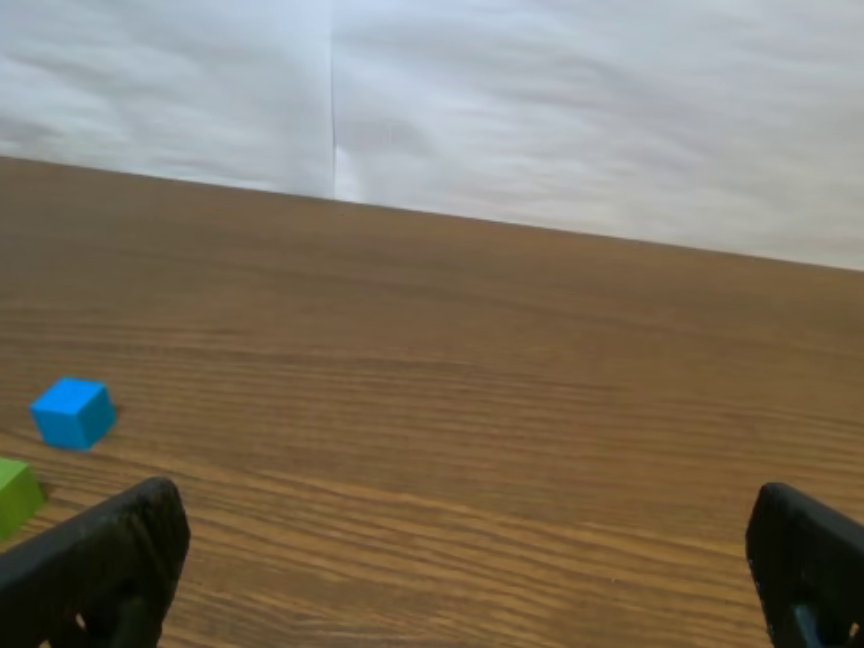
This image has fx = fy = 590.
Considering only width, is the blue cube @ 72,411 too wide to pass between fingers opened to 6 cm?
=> no
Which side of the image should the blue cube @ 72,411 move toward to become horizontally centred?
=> right
